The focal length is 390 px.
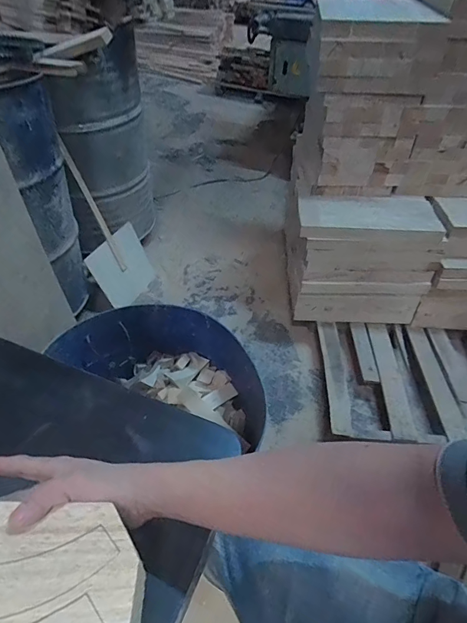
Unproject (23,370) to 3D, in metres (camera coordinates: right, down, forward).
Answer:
(-0.280, 0.079, 0.515)

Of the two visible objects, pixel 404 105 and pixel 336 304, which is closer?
pixel 404 105

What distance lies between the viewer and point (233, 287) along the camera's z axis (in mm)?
1950

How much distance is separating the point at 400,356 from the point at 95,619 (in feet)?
4.959

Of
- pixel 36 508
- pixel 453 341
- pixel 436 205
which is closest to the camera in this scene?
pixel 36 508

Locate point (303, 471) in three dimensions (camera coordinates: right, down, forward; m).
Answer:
(0.054, 0.124, 0.299)

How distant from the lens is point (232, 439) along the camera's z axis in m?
0.469

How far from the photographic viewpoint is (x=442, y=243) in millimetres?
1343

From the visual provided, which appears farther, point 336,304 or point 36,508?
point 336,304

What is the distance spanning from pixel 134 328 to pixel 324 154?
90.5 centimetres

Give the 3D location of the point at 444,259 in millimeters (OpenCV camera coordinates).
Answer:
(753, -186, 1379)

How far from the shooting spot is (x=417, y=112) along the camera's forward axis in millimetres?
1206

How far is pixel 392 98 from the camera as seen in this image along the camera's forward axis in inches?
47.23

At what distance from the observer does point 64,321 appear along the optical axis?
1.270 meters

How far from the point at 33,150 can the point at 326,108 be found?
3.138 feet

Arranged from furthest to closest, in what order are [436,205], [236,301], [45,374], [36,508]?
[236,301]
[436,205]
[45,374]
[36,508]

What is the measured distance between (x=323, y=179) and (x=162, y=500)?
1.329 metres

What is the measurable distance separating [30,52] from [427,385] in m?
1.711

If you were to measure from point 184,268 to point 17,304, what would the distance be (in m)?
1.076

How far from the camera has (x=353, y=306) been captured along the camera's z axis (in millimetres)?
1575

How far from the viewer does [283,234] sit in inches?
82.55

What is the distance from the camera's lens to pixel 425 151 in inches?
52.62
